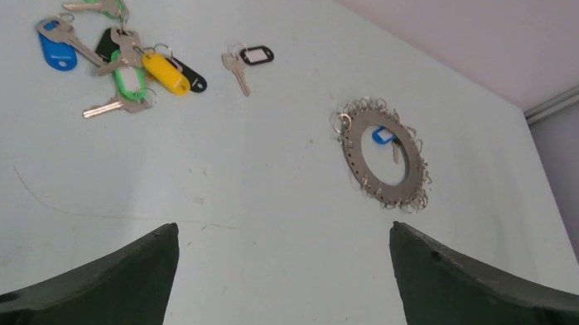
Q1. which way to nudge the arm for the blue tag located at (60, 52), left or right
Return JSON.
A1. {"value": "left"}

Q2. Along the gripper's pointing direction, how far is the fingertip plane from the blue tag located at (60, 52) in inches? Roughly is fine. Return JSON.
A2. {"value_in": 7}

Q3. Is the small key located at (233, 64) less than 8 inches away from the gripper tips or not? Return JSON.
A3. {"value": false}

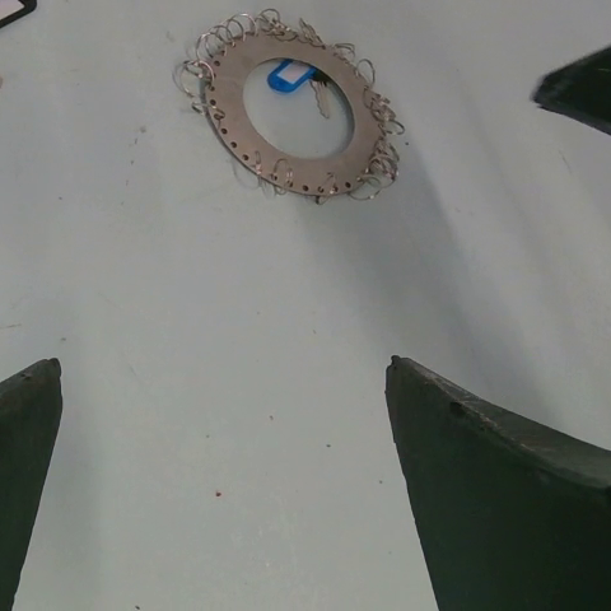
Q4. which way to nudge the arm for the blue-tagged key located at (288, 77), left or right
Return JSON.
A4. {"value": "right"}

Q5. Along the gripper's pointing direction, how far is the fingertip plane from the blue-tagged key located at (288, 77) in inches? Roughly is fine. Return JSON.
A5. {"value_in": 12}

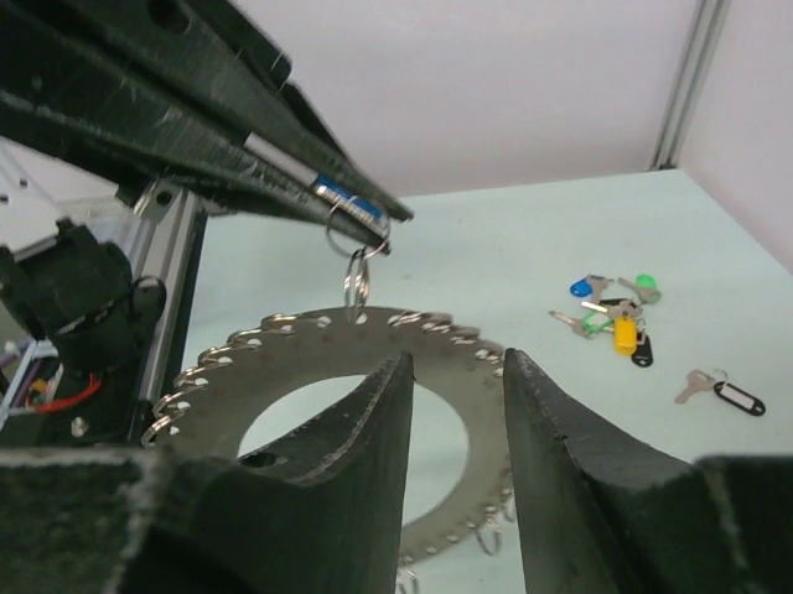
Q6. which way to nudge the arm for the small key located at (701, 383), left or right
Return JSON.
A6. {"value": "right"}

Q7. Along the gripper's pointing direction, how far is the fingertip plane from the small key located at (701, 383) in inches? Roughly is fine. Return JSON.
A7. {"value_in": 7}

